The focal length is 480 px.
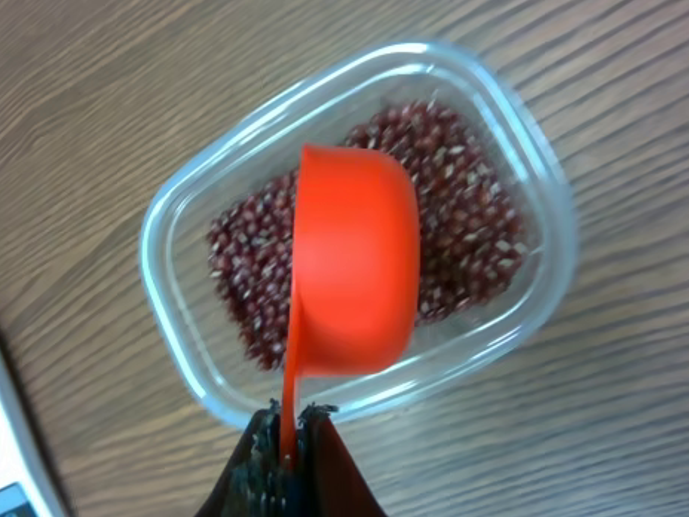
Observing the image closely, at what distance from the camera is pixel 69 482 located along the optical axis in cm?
30.7

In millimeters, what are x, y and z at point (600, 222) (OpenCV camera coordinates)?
(111, -16, 220)

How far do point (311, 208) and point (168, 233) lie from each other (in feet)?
0.378

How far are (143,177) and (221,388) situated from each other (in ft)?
0.503

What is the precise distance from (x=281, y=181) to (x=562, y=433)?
0.172 meters

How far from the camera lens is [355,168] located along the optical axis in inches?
4.62

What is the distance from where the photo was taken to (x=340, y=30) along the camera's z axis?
248 mm

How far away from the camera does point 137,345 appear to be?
0.947 feet

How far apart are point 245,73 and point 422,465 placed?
227 mm

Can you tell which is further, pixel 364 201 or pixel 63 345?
pixel 63 345

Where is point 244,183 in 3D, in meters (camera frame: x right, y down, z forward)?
(-0.045, -0.033, 0.212)

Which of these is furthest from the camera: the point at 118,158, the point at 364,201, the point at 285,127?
the point at 118,158

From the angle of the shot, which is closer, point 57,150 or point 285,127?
point 285,127

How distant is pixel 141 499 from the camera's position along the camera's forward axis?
29.2 cm

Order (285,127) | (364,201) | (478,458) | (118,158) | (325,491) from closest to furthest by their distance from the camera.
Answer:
(325,491) < (364,201) < (285,127) < (478,458) < (118,158)

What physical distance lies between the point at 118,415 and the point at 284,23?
255mm

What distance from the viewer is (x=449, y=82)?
0.174 meters

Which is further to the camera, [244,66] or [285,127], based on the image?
[244,66]

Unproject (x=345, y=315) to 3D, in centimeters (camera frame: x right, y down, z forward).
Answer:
(0.0, 1.3, 10.7)

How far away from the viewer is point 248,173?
206mm

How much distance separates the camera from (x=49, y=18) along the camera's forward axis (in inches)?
11.78

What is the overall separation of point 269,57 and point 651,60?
6.99 inches

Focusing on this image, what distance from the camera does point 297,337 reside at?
0.329 feet
